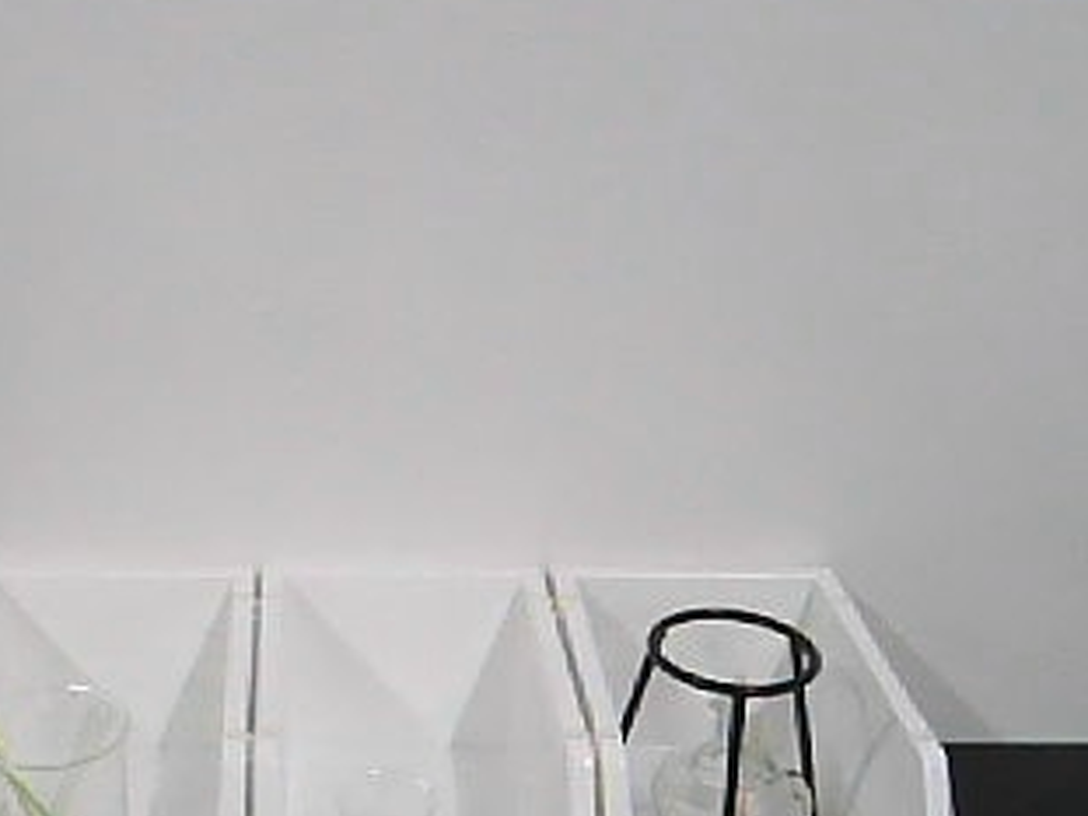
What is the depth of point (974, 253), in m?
0.88
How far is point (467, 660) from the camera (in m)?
0.95
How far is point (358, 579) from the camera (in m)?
0.94
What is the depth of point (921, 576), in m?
0.95
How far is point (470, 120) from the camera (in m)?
0.85
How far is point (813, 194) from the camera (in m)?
0.86
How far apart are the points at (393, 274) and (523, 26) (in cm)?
13.6
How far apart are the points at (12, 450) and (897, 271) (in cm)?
46.8
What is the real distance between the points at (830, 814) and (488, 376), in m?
0.29
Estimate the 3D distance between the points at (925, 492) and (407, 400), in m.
0.29
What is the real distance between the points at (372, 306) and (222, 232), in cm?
8.6
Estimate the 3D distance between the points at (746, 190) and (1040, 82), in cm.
15.0
